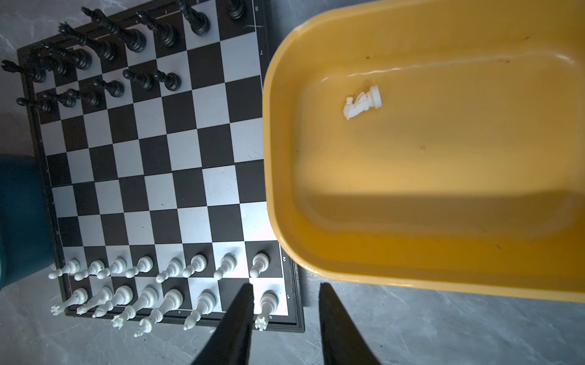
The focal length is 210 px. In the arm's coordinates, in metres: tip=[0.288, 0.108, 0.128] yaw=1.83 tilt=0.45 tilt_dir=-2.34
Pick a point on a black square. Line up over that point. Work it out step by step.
Black square: pixel (242, 90)
Going straight down, the gripper lands at: (303, 241)
Gap right in the image ≈ -0.062 m
Gap up in the image ≈ 0.118 m
Image right, in the arm's axes = (cos(yaw), sin(yaw)) = (cos(1.83), sin(1.83)) = (-0.256, 0.967)
Image up, in the arm's axes = (-sin(yaw), cos(yaw)) = (-0.967, -0.256)
Move = gap right × image right + gap up × image up = -0.062 × (-0.256, 0.967) + 0.118 × (-0.967, -0.256) = (-0.098, -0.090) m
Target = tip + move = (0.288, 0.108) + (-0.098, -0.090) = (0.190, 0.018) m
Distance to move = √((-0.098)² + (-0.090)²) = 0.133 m
Lined up already (within 0.02 m)? 0.133 ≥ 0.02, so no
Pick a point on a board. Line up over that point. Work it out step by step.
Board: pixel (153, 160)
Going straight down, the gripper lands at: (303, 241)
Gap right in the image ≈ -0.165 m
Gap up in the image ≈ 0.057 m
Image right, in the arm's axes = (cos(yaw), sin(yaw)) = (cos(1.83), sin(1.83)) = (-0.256, 0.967)
Image up, in the arm's axes = (-sin(yaw), cos(yaw)) = (-0.967, -0.256)
Move = gap right × image right + gap up × image up = -0.165 × (-0.256, 0.967) + 0.057 × (-0.967, -0.256) = (-0.013, -0.174) m
Target = tip + move = (0.288, 0.108) + (-0.013, -0.174) = (0.275, -0.066) m
Distance to move = √((-0.013)² + (-0.174)²) = 0.174 m
Lined up already (within 0.02 m)? 0.174 ≥ 0.02, so no
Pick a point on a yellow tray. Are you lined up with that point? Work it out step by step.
Yellow tray: pixel (431, 193)
Going straight down, the gripper lands at: (303, 241)
Gap right in the image ≈ 0.104 m
Gap up in the image ≈ 0.029 m
Image right, in the arm's axes = (cos(yaw), sin(yaw)) = (cos(1.83), sin(1.83)) = (-0.256, 0.967)
Image up, in the arm's axes = (-sin(yaw), cos(yaw)) = (-0.967, -0.256)
Move = gap right × image right + gap up × image up = 0.104 × (-0.256, 0.967) + 0.029 × (-0.967, -0.256) = (-0.055, 0.093) m
Target = tip + move = (0.288, 0.108) + (-0.055, 0.093) = (0.233, 0.201) m
Distance to move = √((-0.055)² + 0.093²) = 0.108 m
Lined up (within 0.02 m)? 0.108 ≥ 0.02, so no
